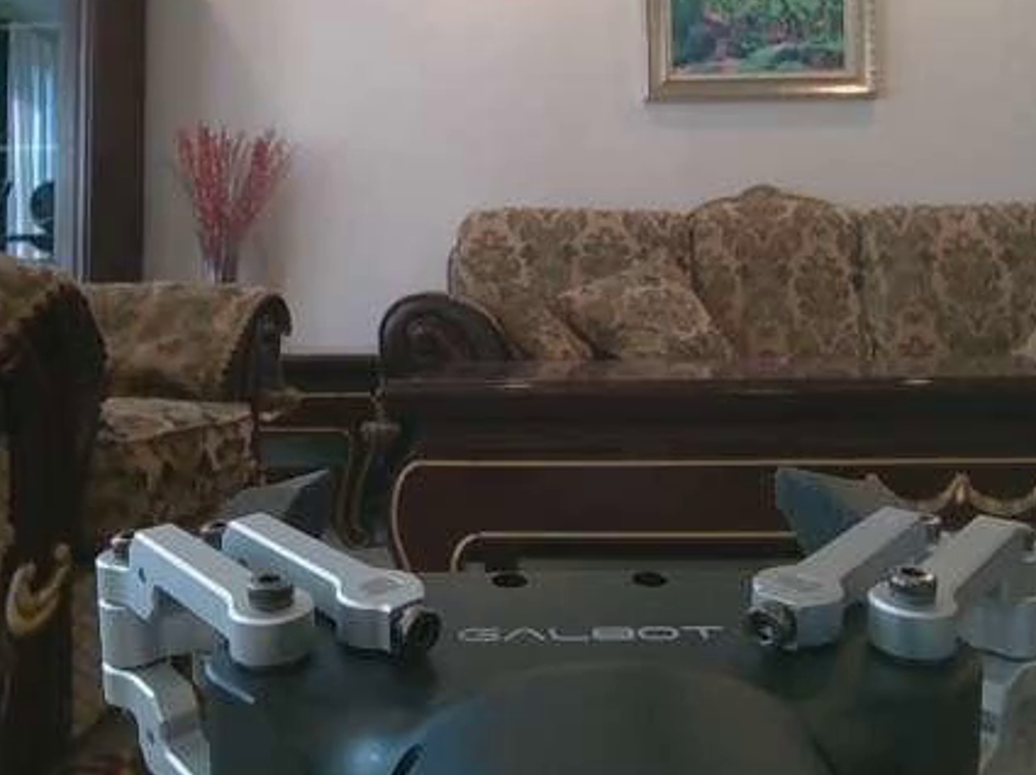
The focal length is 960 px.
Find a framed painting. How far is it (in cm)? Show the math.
Pixel: (756, 1)
Edge pixels: (649, 9), (871, 5)
Apparent size = √((871 − 649)² + (9 − 5)²) = 222 px
Actual size ≈ 76.4 cm
Depth = focal length × actual size / apparent size = 960 × 76.4 / 222 = 330.4 cm
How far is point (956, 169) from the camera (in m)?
3.263
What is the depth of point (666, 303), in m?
2.798
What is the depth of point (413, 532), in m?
1.243
